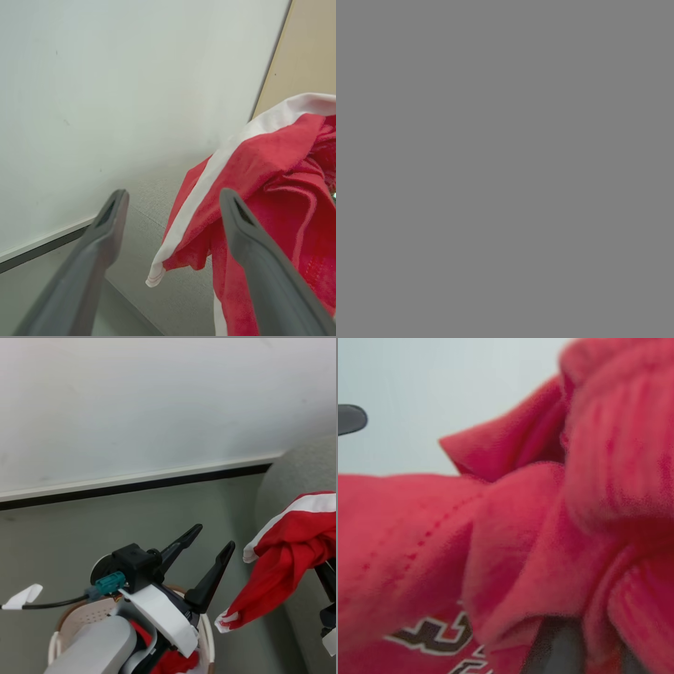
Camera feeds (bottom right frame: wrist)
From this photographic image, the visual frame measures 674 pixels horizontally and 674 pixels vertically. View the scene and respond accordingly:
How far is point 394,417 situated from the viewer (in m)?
0.862

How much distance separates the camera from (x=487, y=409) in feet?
2.365

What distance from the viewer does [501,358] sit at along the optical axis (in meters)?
0.662

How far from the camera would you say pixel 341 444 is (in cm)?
98.8

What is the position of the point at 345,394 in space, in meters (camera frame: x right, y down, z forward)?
(-0.358, -0.258, 0.915)

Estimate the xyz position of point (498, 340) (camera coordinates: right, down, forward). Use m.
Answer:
(-0.015, -0.301, 0.652)

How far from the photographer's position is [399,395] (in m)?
0.828

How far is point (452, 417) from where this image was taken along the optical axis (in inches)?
30.60

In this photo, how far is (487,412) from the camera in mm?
727

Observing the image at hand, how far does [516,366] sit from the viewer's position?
0.652m

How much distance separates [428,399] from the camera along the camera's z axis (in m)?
0.792
